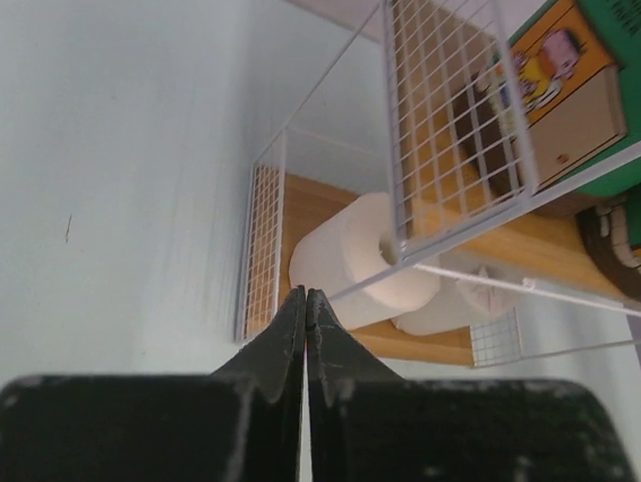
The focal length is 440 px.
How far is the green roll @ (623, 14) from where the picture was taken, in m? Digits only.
0.186
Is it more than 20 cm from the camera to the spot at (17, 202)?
yes
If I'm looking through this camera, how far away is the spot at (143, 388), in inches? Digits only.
1.4
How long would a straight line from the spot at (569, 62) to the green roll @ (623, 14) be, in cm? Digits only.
2.6
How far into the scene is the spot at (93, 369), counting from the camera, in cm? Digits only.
34.4
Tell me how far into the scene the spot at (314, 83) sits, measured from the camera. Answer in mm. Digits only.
581
